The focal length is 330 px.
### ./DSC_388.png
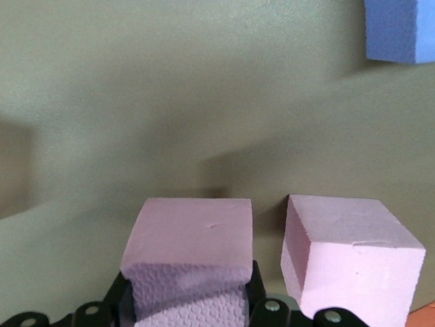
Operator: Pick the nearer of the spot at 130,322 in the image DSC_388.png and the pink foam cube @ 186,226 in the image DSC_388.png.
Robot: spot at 130,322 in the image DSC_388.png
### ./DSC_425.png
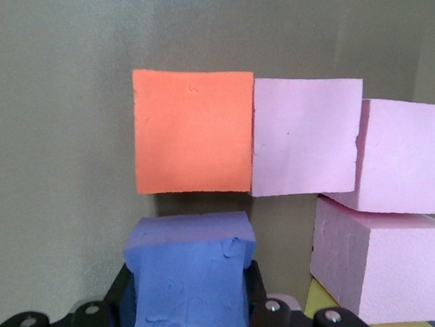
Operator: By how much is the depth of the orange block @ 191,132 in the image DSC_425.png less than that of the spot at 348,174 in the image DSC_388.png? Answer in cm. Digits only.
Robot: 6.0
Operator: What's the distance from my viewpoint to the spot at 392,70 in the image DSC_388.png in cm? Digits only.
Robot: 20.0
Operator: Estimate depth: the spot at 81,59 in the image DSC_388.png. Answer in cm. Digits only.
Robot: 20.4
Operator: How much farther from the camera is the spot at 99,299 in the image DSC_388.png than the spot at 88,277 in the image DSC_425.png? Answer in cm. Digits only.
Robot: 3.7
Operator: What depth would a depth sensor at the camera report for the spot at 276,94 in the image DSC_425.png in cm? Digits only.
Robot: 16.8
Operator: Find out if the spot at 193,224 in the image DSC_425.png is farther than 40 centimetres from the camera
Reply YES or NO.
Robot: NO
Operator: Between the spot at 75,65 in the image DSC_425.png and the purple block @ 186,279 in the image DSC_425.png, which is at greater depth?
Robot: spot at 75,65 in the image DSC_425.png
